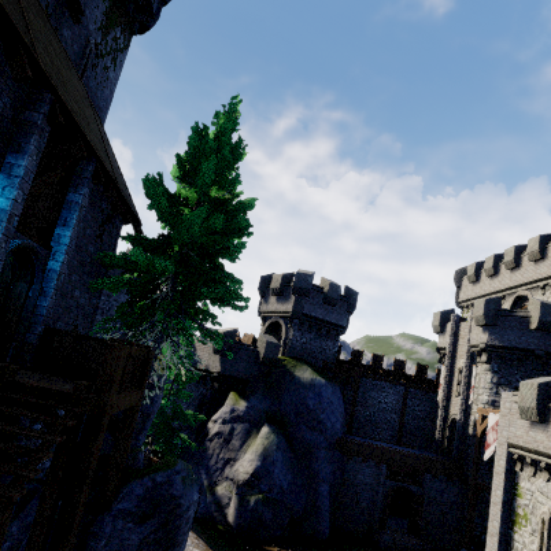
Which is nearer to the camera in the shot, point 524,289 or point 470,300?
point 524,289

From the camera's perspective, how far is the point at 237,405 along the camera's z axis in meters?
30.5

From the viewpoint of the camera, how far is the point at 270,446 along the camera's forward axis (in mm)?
27666

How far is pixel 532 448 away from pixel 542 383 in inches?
125

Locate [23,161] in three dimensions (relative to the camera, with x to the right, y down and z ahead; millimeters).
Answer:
(-5125, -2320, 8755)

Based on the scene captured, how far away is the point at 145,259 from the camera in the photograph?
1329 centimetres

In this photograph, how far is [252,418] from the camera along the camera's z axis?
29.5 m

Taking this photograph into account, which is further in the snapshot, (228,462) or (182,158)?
(228,462)

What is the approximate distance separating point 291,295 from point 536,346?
17.3 m

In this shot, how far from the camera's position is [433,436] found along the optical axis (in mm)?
36681

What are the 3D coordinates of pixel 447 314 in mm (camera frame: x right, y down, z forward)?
(14734, 3387, 38306)

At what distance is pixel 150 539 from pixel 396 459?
23.3m

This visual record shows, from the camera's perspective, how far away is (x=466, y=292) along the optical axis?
44.3 m

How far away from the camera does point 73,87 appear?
11979mm

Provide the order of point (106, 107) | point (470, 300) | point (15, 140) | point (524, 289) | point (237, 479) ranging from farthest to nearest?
point (470, 300)
point (524, 289)
point (237, 479)
point (106, 107)
point (15, 140)

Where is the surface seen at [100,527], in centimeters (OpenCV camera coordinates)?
(-416, 597, 1022)

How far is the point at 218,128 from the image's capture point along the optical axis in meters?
16.6

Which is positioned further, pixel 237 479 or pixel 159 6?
pixel 237 479

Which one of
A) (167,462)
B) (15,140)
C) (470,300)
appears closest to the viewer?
(15,140)

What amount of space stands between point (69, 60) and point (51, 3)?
100 inches

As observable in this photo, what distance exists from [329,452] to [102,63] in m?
26.2

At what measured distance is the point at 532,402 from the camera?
21383 mm

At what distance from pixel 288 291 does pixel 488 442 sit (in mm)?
17362
